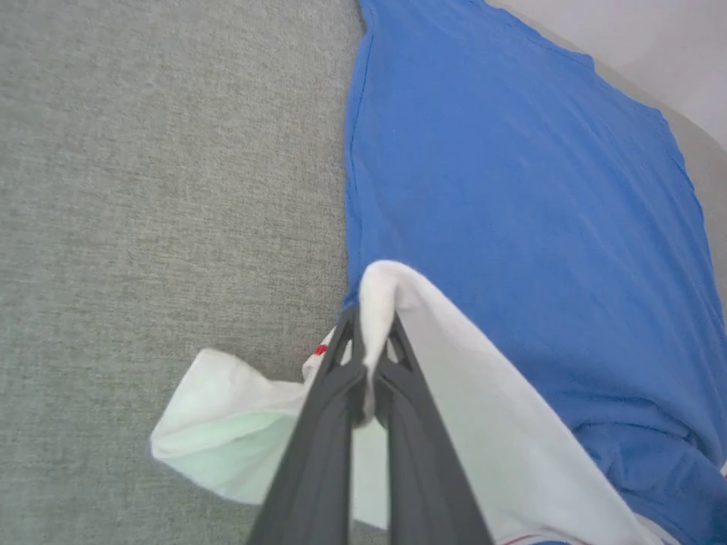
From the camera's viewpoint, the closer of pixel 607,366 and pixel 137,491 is pixel 137,491.
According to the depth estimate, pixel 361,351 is 8.2 centimetres from the camera.
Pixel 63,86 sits 13.7 centimetres from the camera.
